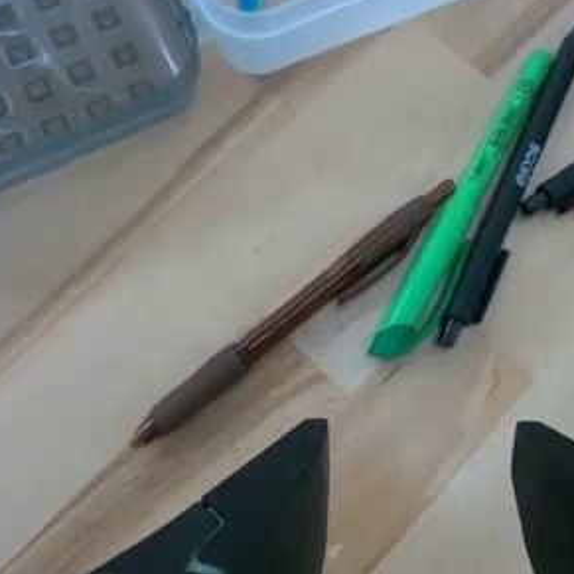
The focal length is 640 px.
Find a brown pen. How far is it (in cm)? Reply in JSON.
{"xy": [300, 312], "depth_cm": 22.6}
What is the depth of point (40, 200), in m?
0.23
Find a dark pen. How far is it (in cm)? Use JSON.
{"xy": [519, 172], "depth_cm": 23.6}
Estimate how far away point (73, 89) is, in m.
0.24
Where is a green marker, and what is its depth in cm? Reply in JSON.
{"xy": [468, 200], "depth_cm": 23.3}
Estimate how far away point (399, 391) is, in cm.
22.4
